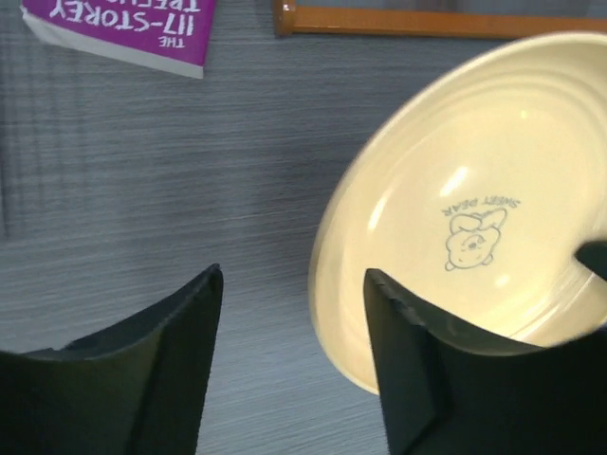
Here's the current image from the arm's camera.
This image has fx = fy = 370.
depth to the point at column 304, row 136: 341 mm.
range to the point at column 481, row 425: 61 mm.
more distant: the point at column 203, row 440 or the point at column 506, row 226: The point at column 203, row 440.
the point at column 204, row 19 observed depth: 303 mm.
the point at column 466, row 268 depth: 201 mm.
